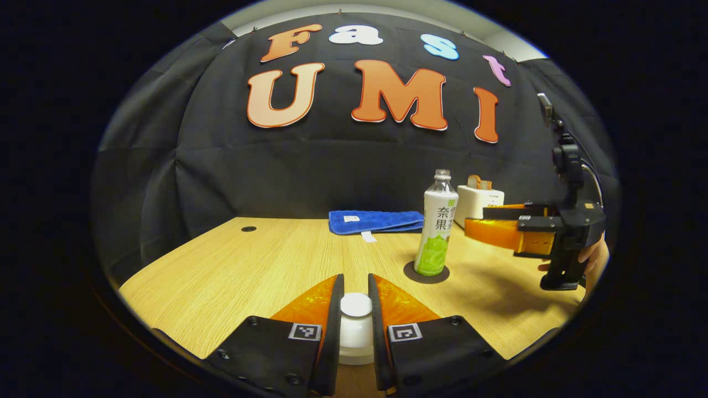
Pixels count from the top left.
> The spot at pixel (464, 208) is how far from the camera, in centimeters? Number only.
53.6
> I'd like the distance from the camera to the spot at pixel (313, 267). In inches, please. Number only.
13.7
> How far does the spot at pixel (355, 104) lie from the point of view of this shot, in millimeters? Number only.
544
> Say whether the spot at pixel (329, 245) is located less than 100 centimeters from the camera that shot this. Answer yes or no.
Yes.
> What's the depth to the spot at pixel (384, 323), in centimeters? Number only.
7.8
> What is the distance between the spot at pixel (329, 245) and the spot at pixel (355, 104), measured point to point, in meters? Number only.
0.541
